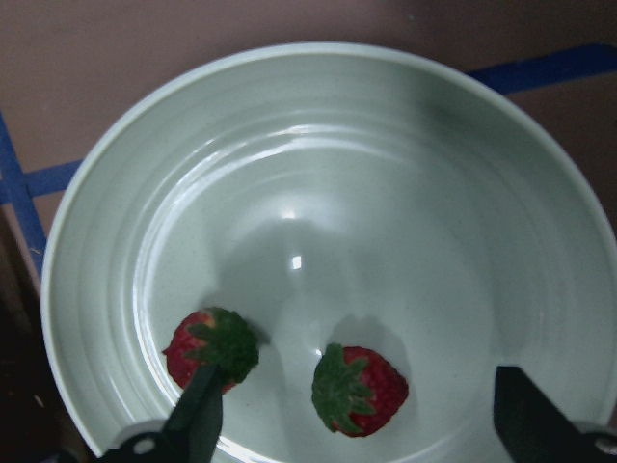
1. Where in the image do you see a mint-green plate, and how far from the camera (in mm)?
(x=318, y=124), 154 mm
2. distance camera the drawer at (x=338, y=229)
no drawer visible
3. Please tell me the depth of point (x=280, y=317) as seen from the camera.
177 mm
